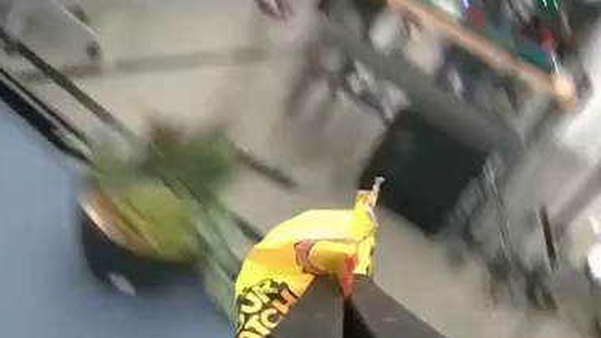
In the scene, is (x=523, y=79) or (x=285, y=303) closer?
(x=285, y=303)

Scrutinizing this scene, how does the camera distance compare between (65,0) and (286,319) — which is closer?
(286,319)

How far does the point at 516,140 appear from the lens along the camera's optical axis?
228.2 cm

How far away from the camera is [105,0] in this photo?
124.49 inches

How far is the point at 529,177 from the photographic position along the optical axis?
3093 mm

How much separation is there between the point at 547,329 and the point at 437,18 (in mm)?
1412

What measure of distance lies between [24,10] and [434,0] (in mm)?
1972

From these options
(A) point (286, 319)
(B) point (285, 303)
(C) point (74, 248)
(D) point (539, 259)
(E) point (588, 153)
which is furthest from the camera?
(E) point (588, 153)

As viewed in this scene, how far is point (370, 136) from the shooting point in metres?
3.112

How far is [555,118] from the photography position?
2456 mm

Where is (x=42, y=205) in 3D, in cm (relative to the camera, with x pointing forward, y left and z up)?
(42.0, 21.1, -3.0)

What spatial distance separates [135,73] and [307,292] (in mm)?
2671

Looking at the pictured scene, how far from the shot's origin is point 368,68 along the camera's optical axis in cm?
256.4

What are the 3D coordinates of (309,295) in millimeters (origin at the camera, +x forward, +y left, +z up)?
(90, -2, -22)

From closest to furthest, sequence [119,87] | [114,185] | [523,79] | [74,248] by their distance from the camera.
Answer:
[114,185], [74,248], [523,79], [119,87]

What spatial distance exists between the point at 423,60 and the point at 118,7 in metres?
1.825

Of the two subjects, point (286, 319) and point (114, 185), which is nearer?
point (286, 319)

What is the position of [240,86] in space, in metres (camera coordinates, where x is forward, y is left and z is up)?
(2.972, 0.341, 0.462)

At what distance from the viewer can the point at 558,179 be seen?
3.098 metres

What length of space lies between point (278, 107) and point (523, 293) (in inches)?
62.22

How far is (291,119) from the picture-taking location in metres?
2.872

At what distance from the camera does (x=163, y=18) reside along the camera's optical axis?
3.320 meters

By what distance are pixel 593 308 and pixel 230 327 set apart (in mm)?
2673
